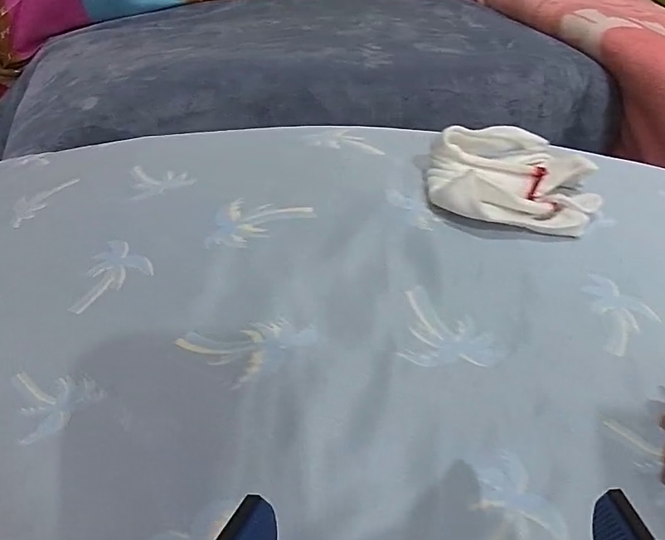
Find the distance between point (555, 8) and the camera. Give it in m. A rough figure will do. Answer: Roughly 0.63 m from the viewpoint.
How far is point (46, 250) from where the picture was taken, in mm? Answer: Close to 265 mm.
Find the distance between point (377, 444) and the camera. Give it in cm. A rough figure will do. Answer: It's 17 cm away.
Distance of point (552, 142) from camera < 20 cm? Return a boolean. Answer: False
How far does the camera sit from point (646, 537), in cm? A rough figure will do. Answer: 7 cm.
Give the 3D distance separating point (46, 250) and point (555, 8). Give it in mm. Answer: They're about 704 mm apart.
